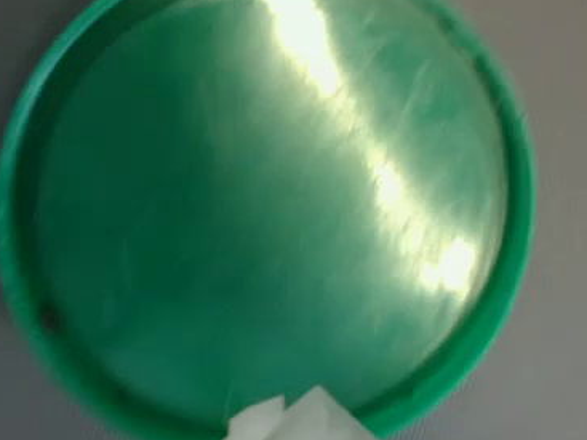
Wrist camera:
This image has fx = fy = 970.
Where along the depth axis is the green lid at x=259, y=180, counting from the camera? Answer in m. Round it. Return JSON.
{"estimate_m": 0.16}
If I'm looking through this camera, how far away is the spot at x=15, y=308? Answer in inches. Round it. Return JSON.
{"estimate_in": 6}
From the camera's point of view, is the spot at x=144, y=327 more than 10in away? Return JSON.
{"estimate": false}
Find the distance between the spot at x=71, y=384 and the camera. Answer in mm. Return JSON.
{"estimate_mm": 164}
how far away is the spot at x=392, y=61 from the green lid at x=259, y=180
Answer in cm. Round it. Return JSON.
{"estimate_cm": 3}
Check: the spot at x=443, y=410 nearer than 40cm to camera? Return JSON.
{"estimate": true}
